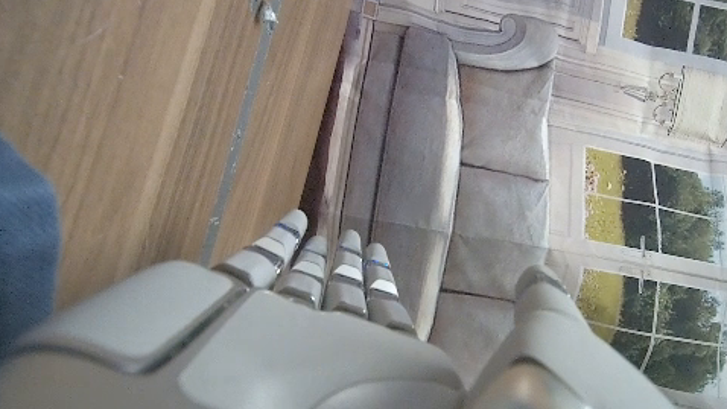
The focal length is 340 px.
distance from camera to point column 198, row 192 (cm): 23.1
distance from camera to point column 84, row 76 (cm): 13.8
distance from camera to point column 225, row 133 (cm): 25.0
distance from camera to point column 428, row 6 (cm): 56.6
